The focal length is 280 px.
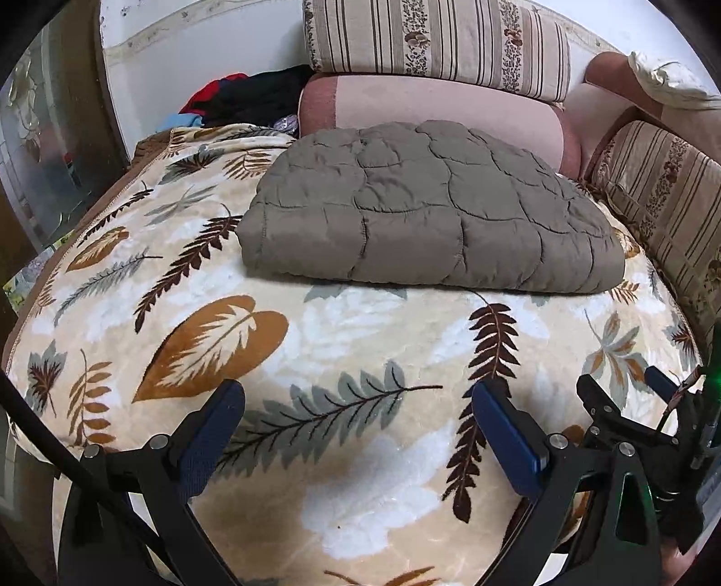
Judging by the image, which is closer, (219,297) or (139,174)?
(219,297)

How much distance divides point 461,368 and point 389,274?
0.12 m

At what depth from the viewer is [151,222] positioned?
0.40 metres

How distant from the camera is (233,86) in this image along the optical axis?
62.2cm

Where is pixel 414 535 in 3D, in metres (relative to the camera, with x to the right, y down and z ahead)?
(0.040, 0.179, 0.145)

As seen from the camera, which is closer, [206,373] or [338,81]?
[206,373]

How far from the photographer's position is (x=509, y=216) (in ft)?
0.85

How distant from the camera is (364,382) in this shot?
0.746 ft

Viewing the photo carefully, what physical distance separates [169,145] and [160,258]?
1.873ft

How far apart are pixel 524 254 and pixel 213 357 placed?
13.08 inches

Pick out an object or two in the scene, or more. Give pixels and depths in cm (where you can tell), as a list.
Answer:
- white wall (179, 56)
- leaf-patterned blanket (338, 343): 25.6 cm
- grey-brown quilted garment (428, 208): 25.5 cm

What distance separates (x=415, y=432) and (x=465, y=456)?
4.8 centimetres

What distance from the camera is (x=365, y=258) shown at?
0.868 feet

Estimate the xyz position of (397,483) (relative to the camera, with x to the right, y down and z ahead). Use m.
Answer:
(0.028, 0.143, 0.173)

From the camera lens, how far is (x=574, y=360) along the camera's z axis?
0.792 ft

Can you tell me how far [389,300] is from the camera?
297mm

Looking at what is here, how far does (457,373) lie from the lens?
0.23 meters

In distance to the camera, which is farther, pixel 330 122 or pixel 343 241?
pixel 330 122
